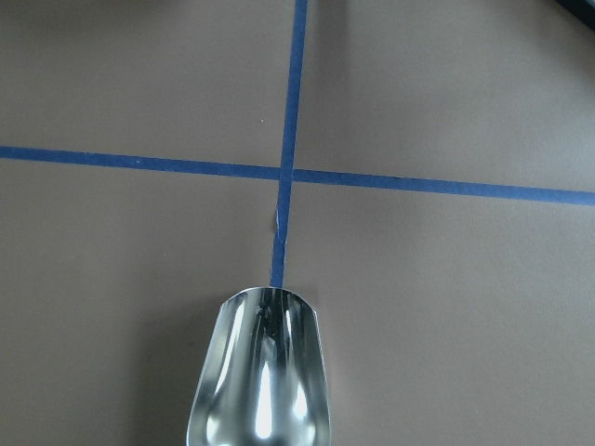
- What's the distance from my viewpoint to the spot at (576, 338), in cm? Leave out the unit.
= 33.0
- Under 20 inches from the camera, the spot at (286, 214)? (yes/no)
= Yes.
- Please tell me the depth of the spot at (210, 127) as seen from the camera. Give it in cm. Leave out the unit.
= 34.6
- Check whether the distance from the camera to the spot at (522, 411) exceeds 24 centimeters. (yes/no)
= Yes.
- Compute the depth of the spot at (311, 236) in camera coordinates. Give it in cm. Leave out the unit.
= 33.9
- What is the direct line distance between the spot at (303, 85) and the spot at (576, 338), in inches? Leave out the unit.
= 11.5
